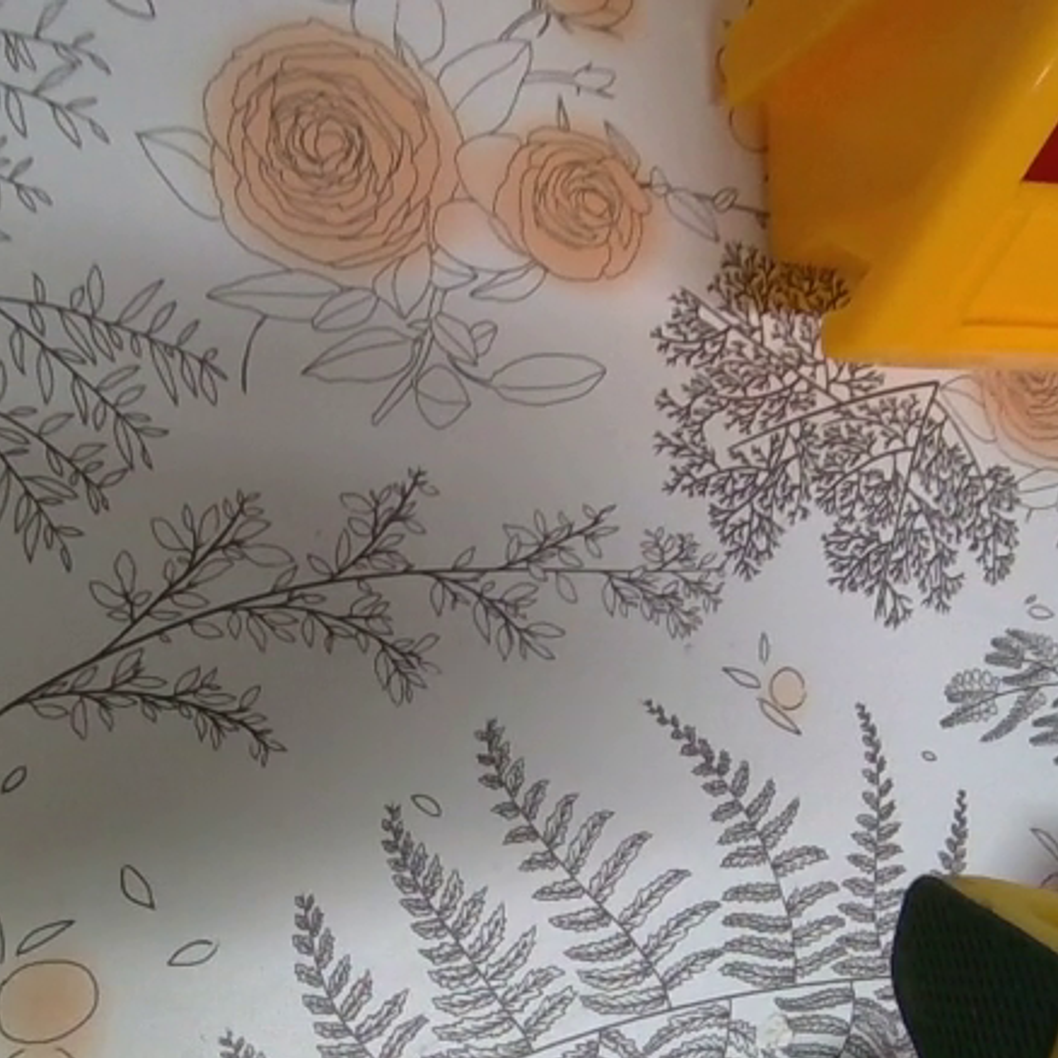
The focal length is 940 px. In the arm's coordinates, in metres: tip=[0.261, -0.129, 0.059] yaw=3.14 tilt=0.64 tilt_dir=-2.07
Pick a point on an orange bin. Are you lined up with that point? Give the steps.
Orange bin: pixel (977, 155)
Where the gripper would land if it went straight down: (330, 848)
Offset right in the image ≈ 0.070 m
Offset up in the image ≈ 0.088 m
Image right, in the arm's axes = (cos(yaw), sin(yaw)) = (cos(3.14), sin(3.14)) = (-1.000, 0.002)
Image up, in the arm's axes = (-sin(yaw), cos(yaw)) = (-0.002, -1.000)
Move = offset right × image right + offset up × image up = 0.070 × (-1.000, 0.002) + 0.088 × (-0.002, -1.000) = (-0.070, -0.088) m
Target = tip + move = (0.261, -0.129) + (-0.070, -0.088) = (0.191, -0.217) m
Distance to move = √((-0.070)² + (-0.088)²) = 0.112 m
Lined up (within 0.02 m)? 0.112 ≥ 0.02, so no
